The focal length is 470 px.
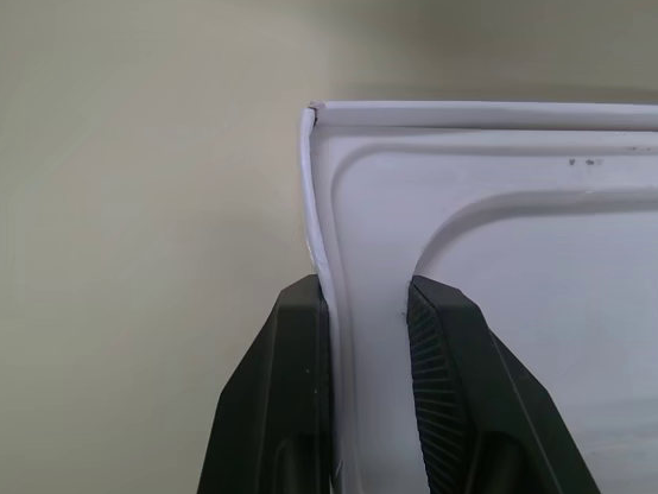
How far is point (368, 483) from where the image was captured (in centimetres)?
8.5

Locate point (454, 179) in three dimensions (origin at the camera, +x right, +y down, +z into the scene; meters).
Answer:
(0.029, -0.015, 0.108)

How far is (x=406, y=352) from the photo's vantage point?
9.3cm

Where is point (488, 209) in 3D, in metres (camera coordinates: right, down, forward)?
(0.037, -0.009, 0.110)

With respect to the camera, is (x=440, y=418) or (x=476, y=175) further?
(x=476, y=175)

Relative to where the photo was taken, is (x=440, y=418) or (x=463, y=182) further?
(x=463, y=182)

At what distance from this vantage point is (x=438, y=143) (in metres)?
0.108

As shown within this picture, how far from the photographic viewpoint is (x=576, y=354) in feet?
0.346

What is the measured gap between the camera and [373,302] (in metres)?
0.094

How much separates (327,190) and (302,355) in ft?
0.142

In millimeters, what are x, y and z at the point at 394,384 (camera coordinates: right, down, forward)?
(13, 27, 91)

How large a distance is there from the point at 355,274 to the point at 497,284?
36 millimetres

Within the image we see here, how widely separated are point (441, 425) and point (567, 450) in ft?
0.054

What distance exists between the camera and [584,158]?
0.115m

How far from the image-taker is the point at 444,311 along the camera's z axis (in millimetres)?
76

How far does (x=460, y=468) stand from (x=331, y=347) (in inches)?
1.15

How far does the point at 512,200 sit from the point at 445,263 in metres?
0.024

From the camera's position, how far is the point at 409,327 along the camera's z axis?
0.087 m

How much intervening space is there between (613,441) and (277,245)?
0.269 ft

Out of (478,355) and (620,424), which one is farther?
(620,424)

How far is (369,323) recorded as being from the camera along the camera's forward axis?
0.093 m
